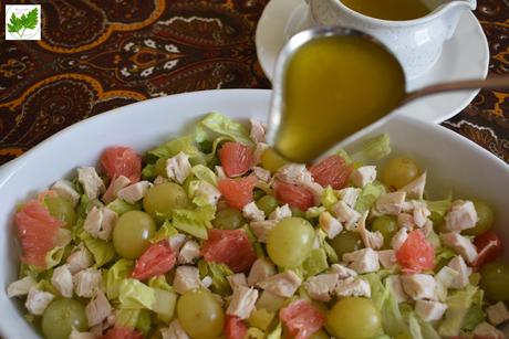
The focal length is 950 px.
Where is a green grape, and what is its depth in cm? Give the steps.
Position in the image: (290, 242)
Opposite edges: (276, 264), (305, 220)
Span in pixels = sqrt((305 - 276)^2 + (264 - 220)^2) = 53 px
True span: about 2.3 cm
Distance from the camera = focal length * true span / span in pixels = 950 * 2.3 / 53 = 41.2 cm
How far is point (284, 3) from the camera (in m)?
0.527
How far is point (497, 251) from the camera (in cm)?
43.8
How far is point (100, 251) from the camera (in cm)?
42.5
